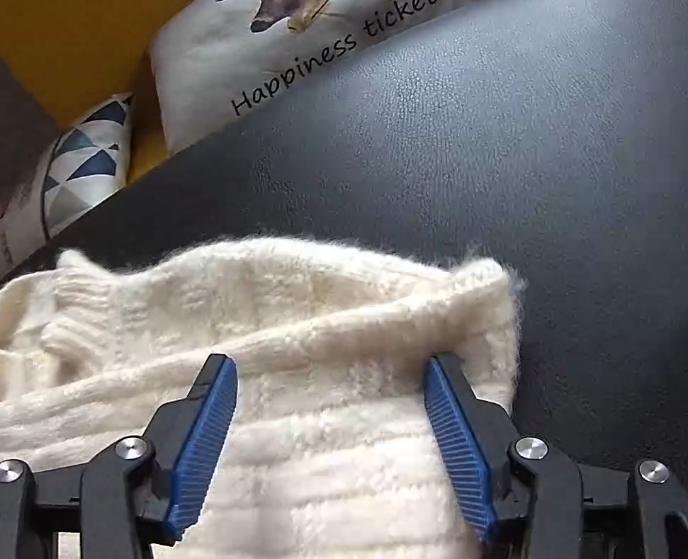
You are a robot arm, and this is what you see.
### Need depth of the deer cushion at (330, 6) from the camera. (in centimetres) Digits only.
42.6

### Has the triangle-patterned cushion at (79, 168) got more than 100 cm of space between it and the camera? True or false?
false

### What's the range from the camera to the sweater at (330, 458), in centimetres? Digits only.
12.1

